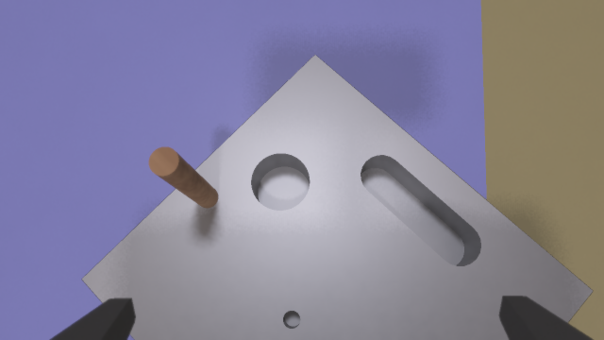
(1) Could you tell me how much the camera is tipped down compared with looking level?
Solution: 75°
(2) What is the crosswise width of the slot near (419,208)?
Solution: 1.8 cm
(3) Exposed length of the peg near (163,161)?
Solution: 5.8 cm
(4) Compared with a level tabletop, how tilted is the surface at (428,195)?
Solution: 89°
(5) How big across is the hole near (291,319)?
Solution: 0.7 cm
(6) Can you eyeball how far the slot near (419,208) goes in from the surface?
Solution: 2.2 cm
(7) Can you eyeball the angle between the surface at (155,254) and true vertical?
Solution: 90°
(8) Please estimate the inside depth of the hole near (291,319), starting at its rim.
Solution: 1.1 cm
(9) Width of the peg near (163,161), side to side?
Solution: 0.9 cm
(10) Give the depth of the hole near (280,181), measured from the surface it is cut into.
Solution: 2.3 cm
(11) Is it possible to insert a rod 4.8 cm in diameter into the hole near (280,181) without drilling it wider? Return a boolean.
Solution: False
